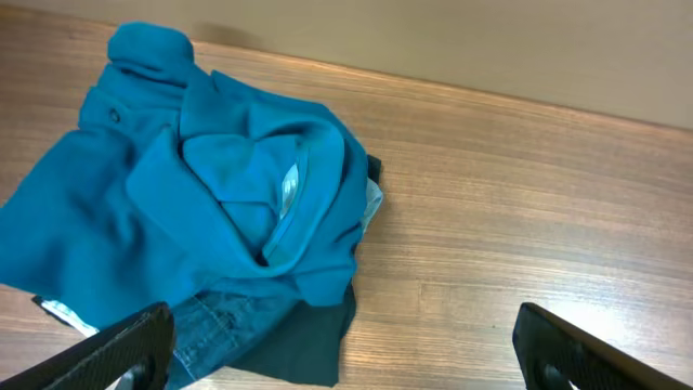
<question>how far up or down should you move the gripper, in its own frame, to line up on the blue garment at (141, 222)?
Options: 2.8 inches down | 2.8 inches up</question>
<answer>2.8 inches down</answer>
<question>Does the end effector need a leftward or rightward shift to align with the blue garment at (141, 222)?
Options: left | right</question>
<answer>left</answer>
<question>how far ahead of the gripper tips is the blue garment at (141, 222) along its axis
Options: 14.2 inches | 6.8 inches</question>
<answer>6.8 inches</answer>
